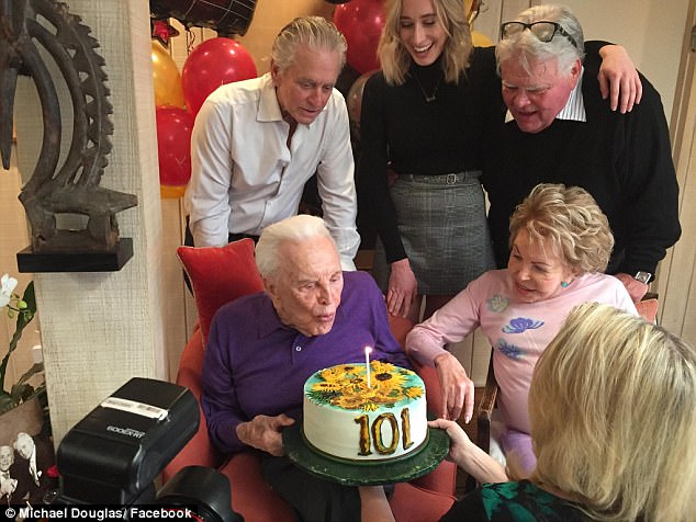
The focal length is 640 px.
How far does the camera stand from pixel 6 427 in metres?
1.43

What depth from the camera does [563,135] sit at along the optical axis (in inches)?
75.2

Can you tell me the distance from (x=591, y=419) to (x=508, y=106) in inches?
46.3

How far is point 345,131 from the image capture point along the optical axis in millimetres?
2189

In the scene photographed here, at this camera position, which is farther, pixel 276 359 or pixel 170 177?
pixel 170 177

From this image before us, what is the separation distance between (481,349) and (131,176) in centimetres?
231

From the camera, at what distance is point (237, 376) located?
168 centimetres

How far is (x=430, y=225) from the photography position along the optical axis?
2.18 meters

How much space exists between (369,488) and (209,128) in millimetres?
1187

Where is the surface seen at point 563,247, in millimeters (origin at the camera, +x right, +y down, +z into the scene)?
(574, -37, 1705)

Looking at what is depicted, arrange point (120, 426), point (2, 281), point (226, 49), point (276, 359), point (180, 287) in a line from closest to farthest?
point (120, 426), point (2, 281), point (276, 359), point (226, 49), point (180, 287)

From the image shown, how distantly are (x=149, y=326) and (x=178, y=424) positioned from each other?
0.72m

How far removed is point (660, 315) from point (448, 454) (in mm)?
2550

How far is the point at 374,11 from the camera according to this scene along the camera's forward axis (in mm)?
2410

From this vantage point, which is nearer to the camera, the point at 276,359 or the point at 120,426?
the point at 120,426

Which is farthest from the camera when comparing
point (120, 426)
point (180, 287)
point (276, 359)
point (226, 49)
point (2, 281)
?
point (180, 287)

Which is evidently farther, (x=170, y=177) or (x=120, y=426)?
(x=170, y=177)

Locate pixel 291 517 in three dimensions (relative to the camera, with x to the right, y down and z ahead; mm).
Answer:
(-132, 598, 1496)

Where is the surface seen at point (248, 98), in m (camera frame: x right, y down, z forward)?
(-0.31, -0.51, 2.01)

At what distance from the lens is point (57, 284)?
1.41 meters

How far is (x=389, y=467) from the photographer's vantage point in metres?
1.23

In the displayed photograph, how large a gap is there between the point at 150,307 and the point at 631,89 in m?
1.43

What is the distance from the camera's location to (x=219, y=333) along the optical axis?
5.57ft
